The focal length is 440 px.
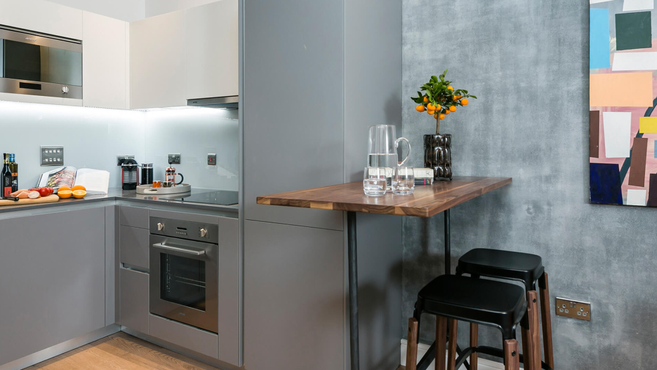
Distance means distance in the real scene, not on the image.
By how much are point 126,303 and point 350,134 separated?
1.82 m

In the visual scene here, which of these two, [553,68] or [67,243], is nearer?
[553,68]

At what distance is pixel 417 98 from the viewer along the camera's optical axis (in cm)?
209

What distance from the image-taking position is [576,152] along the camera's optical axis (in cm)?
202

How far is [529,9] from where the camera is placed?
2.10 meters

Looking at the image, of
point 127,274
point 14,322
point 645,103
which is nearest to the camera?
point 645,103

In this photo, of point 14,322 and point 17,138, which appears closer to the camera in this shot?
point 14,322

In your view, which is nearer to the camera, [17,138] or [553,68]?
[553,68]

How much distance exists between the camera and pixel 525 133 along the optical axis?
2.12 metres

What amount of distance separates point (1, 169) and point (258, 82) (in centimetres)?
183

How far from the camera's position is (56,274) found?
7.88 feet

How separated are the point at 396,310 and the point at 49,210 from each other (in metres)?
2.04

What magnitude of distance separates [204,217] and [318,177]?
2.53 feet

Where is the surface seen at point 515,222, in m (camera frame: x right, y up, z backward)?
(0.91, -0.19, -2.17)

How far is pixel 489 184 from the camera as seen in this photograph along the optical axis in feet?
5.73

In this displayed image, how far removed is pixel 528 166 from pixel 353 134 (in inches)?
33.8

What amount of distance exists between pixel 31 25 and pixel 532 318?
3021mm

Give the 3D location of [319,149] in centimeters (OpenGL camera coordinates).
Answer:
(-4, 16, -199)

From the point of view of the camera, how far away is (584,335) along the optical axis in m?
2.03

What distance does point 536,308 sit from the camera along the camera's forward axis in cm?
157

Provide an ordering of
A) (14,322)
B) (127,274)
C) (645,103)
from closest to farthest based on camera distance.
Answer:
(645,103), (14,322), (127,274)

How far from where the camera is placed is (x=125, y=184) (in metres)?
3.13

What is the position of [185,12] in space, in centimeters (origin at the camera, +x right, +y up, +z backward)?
(-91, 109, -275)
